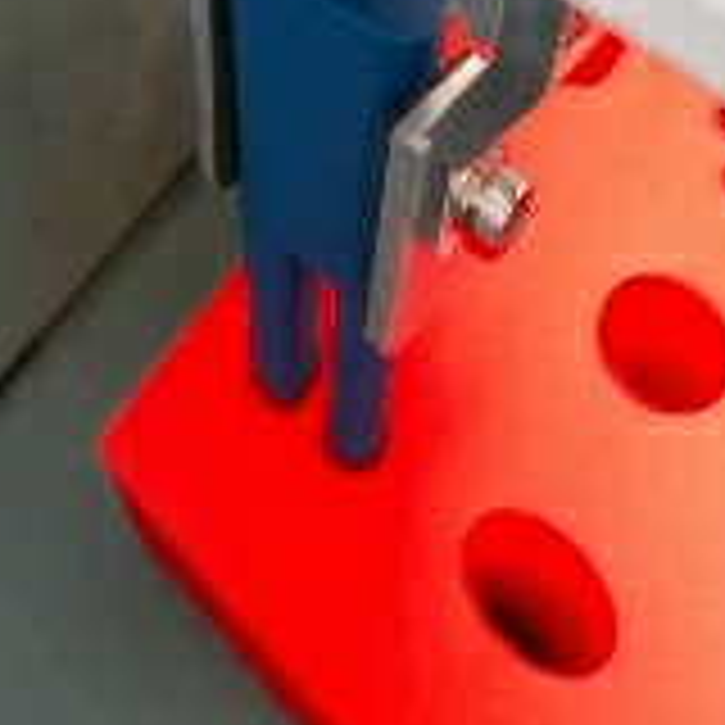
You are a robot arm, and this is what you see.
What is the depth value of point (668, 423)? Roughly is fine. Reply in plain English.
It's about 195 millimetres away.
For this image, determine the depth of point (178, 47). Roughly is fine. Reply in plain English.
It's about 292 millimetres away.
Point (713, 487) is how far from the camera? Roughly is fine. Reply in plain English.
Close to 187 millimetres.
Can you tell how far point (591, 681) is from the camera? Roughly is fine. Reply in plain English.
Estimated at 167 millimetres.
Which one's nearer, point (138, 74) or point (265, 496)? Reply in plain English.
Looks like point (265, 496).
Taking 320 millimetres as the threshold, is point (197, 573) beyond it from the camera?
No
